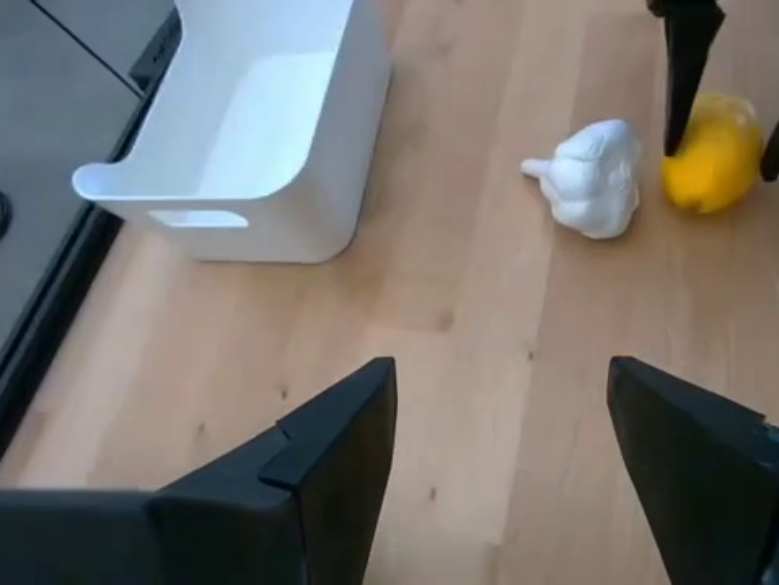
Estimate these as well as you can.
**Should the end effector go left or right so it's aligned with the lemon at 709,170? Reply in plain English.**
Relative to the end effector, the lemon at 709,170 falls on the right.

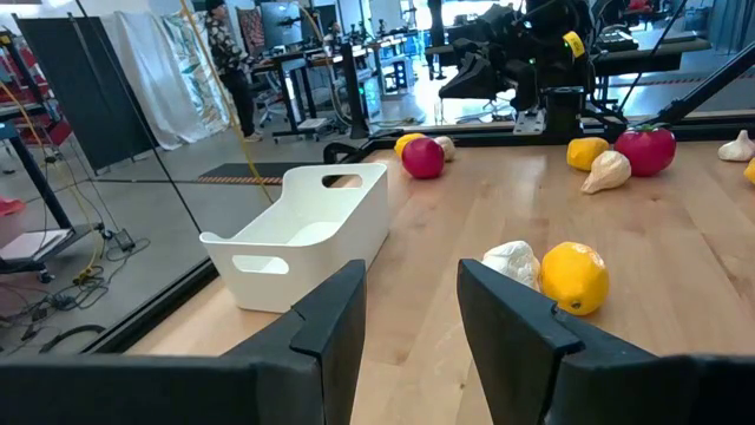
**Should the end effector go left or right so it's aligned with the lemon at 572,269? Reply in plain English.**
Relative to the end effector, the lemon at 572,269 falls on the right.

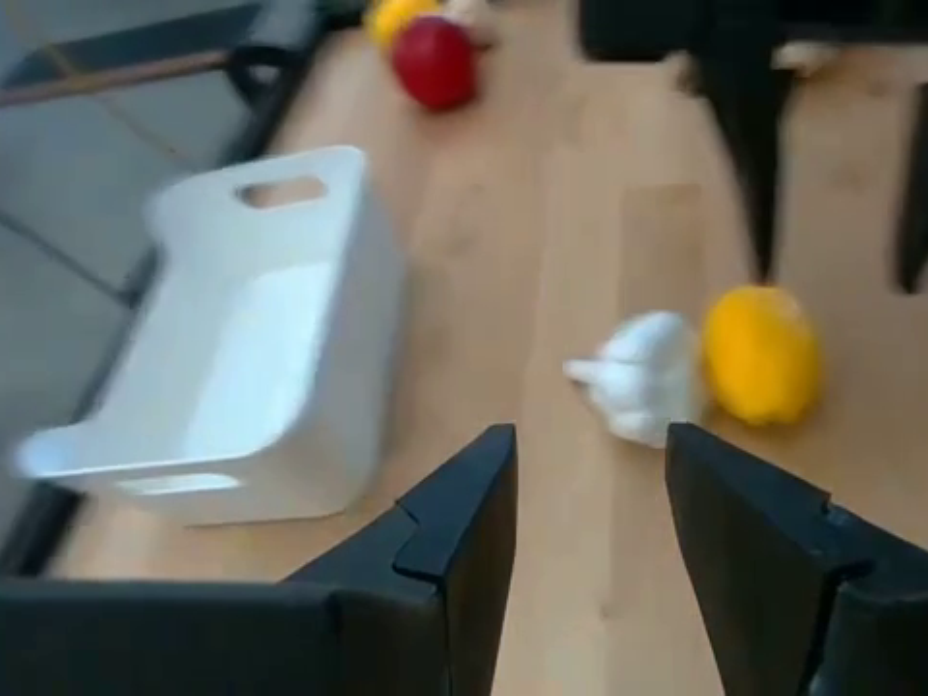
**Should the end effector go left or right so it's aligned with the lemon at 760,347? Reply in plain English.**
Relative to the end effector, the lemon at 760,347 falls on the right.

